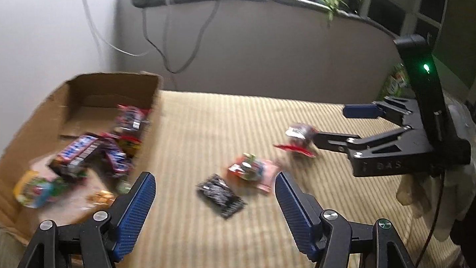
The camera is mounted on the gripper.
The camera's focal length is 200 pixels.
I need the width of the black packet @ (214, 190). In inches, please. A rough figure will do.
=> About 1 in
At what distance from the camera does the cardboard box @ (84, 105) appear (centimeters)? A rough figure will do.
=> About 30 cm
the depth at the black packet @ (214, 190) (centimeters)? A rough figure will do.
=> About 21 cm
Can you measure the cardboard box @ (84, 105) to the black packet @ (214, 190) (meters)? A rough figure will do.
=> About 0.27 m
